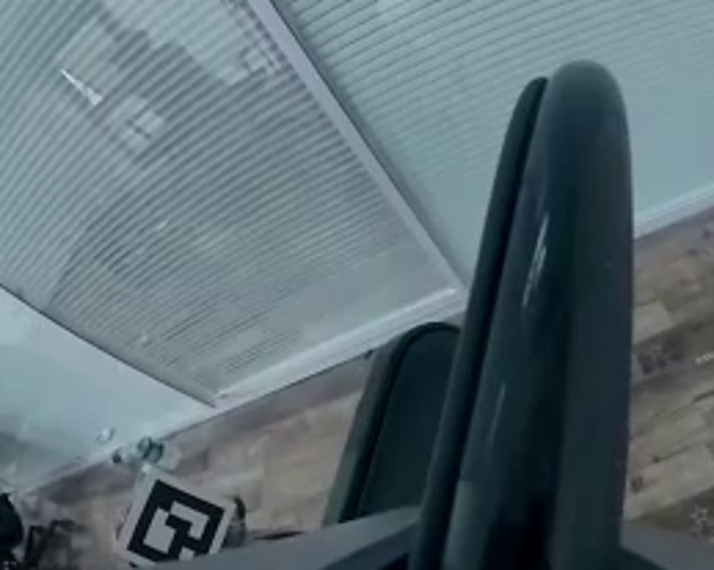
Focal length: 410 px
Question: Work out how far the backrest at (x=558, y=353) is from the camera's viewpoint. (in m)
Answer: About 0.063 m.

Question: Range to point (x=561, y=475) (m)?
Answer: Close to 0.057 m.

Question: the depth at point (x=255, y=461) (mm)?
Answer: It's 1484 mm away.

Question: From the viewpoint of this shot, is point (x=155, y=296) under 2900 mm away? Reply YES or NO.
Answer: YES

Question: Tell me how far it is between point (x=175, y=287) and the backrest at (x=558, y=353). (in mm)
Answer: Straight line: 1342 mm.

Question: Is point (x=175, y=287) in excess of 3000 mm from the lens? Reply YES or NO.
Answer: NO

